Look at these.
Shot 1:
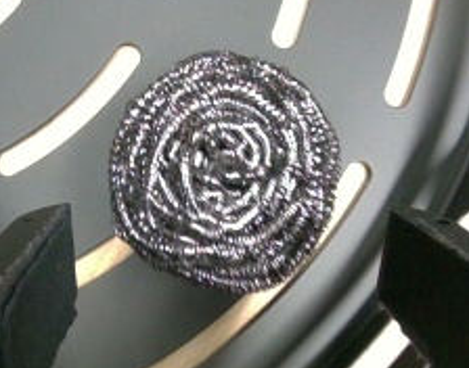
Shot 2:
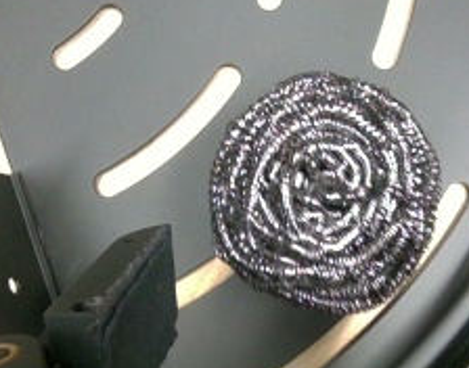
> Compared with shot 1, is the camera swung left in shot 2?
yes
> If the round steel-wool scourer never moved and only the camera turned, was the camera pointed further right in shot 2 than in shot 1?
no
